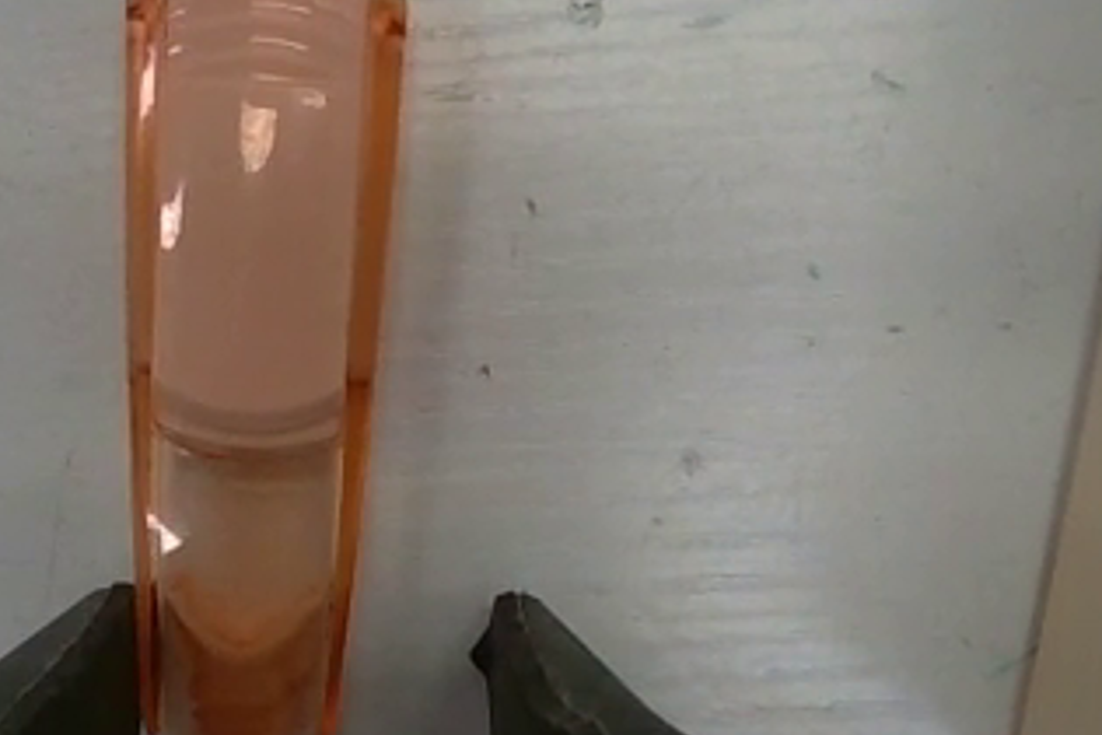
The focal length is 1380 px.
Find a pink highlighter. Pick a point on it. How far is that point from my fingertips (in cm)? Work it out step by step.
Where the fingertips would meet: at (314, 631), depth ≈ 14.9 cm
Pink highlighter: at (267, 19), depth ≈ 12.3 cm
Forward = object depth - fingertip depth = 12.3 - 14.9 = -2.6 cm
Right of the fingertips ≈ -0.3 cm
Down from the fingertips ≈ -5.8 cm
Straight-line distance = √(forward² + right² + down²) = √((-2.6)² + (-0.3)² + (-5.8)²) = 6.4 cm
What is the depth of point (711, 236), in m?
0.140
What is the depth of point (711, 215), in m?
0.140
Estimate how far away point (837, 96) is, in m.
0.137
